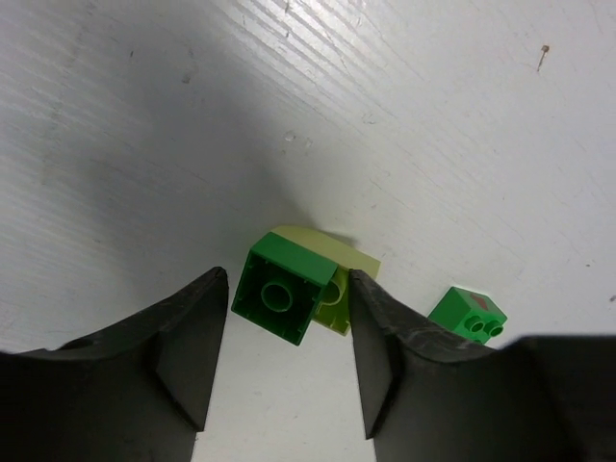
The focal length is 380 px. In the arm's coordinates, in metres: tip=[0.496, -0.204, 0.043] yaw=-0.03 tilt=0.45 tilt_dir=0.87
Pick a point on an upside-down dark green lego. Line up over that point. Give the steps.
Upside-down dark green lego: pixel (282, 298)
Spot straight below the gripper: (287, 277)
Offset right in the image: about -0.005 m
Offset up in the image: about -0.003 m
Image right, in the arm's axes = (cos(yaw), sin(yaw)) = (cos(-0.03), sin(-0.03)) = (1.000, -0.030)
Image up, in the arm's axes = (-sin(yaw), cos(yaw)) = (0.030, 1.000)
Move = offset right * image right + offset up * image up = -0.005 * (1.000, -0.030) + (-0.003) * (0.030, 1.000) = (-0.005, -0.003) m
Target = tip + move = (0.496, -0.204) + (-0.005, -0.003) = (0.491, -0.207) m
Distance to move = sqrt((-0.005)^2 + (-0.003)^2) = 0.006 m
Lined up before the move (within 0.02 m)? 0.006 < 0.02, so yes
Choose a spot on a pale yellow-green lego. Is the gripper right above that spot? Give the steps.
Pale yellow-green lego: pixel (339, 289)
Spot straight below the gripper: (287, 277)
Offset right in the image: about 0.019 m
Offset up in the image: about -0.006 m
Image right, in the arm's axes = (cos(yaw), sin(yaw)) = (cos(-0.03), sin(-0.03)) = (1.000, -0.030)
Image up, in the arm's axes = (-sin(yaw), cos(yaw)) = (0.030, 1.000)
Move = offset right * image right + offset up * image up = 0.019 * (1.000, -0.030) + (-0.006) * (0.030, 1.000) = (0.019, -0.007) m
Target = tip + move = (0.496, -0.204) + (0.019, -0.007) = (0.515, -0.211) m
Distance to move = sqrt(0.019^2 + (-0.007)^2) = 0.02025 m
Lined up (within 0.02 m)? 0.02025 >= 0.02, so no
